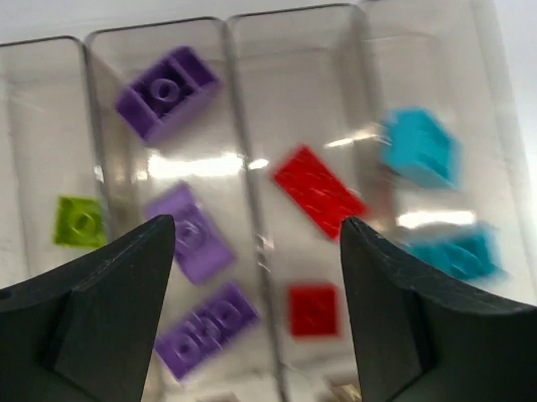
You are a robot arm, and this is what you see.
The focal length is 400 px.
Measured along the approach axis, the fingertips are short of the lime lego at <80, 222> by 5.0 cm.
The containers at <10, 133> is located 21.2 cm from the end effector's fingertips.
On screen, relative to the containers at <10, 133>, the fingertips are lower.
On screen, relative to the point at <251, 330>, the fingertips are higher.
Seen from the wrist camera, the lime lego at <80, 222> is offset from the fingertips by 11.1 cm to the left.
